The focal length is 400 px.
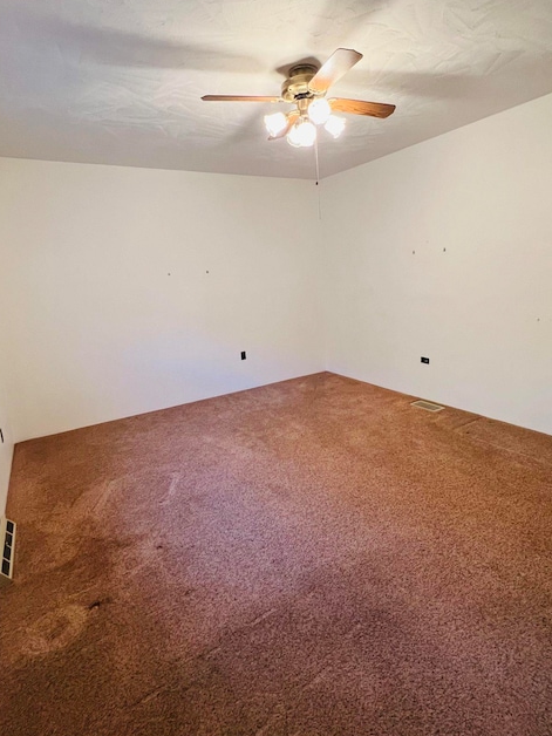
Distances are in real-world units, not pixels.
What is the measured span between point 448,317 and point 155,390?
3141 mm

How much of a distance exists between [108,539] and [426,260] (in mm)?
3506

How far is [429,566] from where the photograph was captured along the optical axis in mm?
2021

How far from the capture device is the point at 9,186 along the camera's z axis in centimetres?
345

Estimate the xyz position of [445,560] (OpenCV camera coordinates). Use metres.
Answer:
(0.86, 0.96, 2.05)

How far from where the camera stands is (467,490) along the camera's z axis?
2.60 m

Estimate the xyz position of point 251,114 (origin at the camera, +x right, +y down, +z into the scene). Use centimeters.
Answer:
(-17, -175, 264)

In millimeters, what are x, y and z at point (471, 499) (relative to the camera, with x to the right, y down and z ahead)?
(1227, 812, 2501)

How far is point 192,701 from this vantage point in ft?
4.93

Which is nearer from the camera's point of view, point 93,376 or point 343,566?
point 343,566

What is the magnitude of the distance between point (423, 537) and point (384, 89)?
2.70m

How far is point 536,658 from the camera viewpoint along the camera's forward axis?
1.53 metres

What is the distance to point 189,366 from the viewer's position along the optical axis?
4.59 meters

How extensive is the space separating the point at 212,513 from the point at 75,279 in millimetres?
2643

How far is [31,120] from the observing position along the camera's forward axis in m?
2.61

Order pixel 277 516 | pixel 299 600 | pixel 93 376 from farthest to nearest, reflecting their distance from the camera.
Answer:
1. pixel 93 376
2. pixel 277 516
3. pixel 299 600

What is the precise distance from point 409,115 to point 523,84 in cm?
75

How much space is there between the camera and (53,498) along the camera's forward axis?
2.89 m

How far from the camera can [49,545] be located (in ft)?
7.94

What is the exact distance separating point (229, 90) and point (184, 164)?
5.74 feet

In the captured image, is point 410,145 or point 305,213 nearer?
point 410,145

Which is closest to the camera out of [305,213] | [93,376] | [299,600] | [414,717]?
[414,717]

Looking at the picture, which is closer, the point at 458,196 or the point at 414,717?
the point at 414,717
